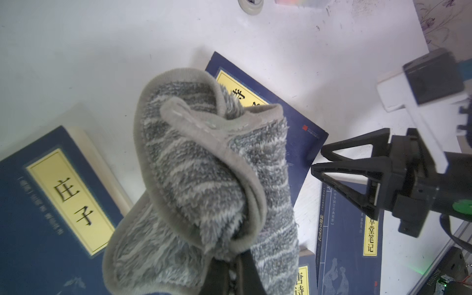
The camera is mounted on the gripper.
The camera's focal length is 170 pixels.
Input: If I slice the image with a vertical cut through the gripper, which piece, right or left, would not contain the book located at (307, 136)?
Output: Left.
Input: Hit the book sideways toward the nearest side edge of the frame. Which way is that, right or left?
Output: Right.
